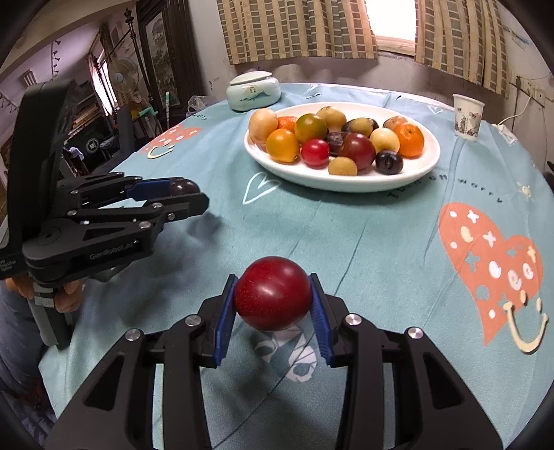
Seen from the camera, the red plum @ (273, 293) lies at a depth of 9.3 cm.
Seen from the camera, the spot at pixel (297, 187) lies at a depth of 21.0 cm.
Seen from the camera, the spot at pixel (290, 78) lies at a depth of 101.9 cm.
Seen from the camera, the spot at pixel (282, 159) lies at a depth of 23.3 cm.
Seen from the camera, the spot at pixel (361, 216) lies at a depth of 17.4 cm.
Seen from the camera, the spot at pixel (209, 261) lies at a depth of 17.1 cm.
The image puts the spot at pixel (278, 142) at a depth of 22.5 cm.
